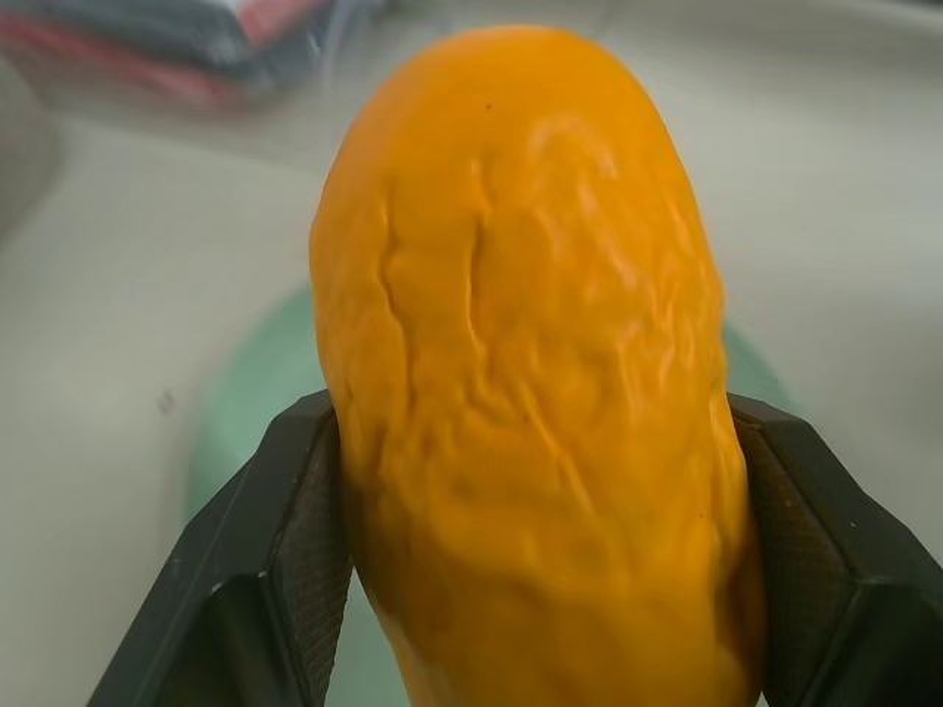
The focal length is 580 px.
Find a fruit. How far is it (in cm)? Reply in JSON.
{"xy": [529, 382], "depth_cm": 6.2}
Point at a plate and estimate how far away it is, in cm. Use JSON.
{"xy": [235, 429], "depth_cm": 18.1}
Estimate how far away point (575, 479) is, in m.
0.060
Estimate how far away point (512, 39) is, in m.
0.073
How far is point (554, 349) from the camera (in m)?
0.062
